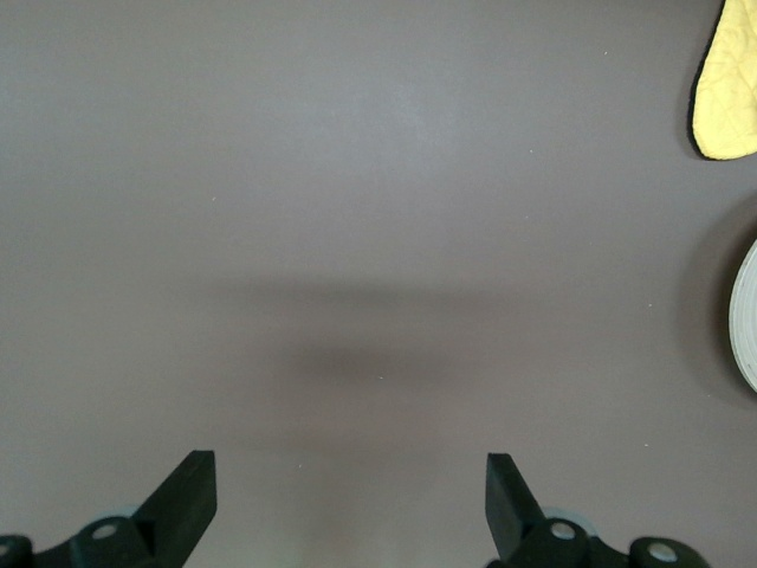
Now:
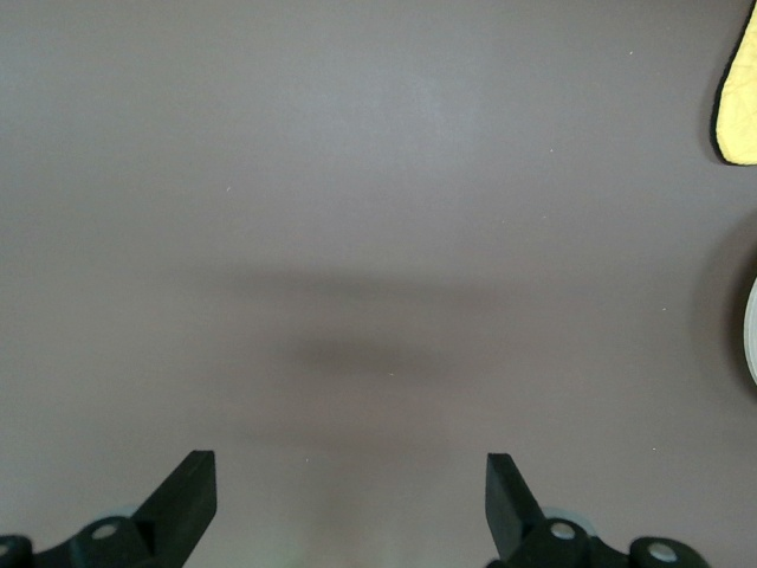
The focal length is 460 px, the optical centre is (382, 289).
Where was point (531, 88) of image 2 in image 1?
[508, 90]
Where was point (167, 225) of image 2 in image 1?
[154, 236]
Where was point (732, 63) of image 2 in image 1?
[706, 60]
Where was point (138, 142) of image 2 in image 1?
[124, 155]
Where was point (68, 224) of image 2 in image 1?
[56, 237]
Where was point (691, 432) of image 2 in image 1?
[682, 427]
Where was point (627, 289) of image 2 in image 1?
[612, 286]
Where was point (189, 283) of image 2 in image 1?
[178, 292]
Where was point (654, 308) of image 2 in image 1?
[640, 304]
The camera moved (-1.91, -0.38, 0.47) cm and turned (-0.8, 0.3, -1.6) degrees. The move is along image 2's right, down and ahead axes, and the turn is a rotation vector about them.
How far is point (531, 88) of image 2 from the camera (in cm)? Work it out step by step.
In image 1: (508, 90)
Lens distortion: small
With the camera's turn undone = (508, 90) rotated by (0.8, -0.3, 1.6) degrees = (512, 86)
Disparity in x = 512 - 531 = -19 px
Pixels from centre = 512 - 382 = 130 px
Depth = (focal length * move right - pixels from centre * move ahead) / disparity = (460 * (-1.91) - 130 * 0.47) / (-19) = (-878.6 - 61.1) / (-19) = -939.7 / (-19) = 49.5 cm
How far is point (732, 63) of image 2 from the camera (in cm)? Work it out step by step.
In image 1: (706, 60)
Lens distortion: small
With the camera's turn undone = (706, 60) rotated by (0.8, -0.3, 1.6) degrees = (711, 62)
Disparity in x = 711 - 732 = -21 px
Pixels from centre = 711 - 382 = 329 px
Depth = (focal length * move right - pixels from centre * move ahead) / disparity = (460 * (-1.91) - 329 * 0.47) / (-21) = (-878.6 - 154.63) / (-21) = -1033.23 / (-21) = 49.2 cm
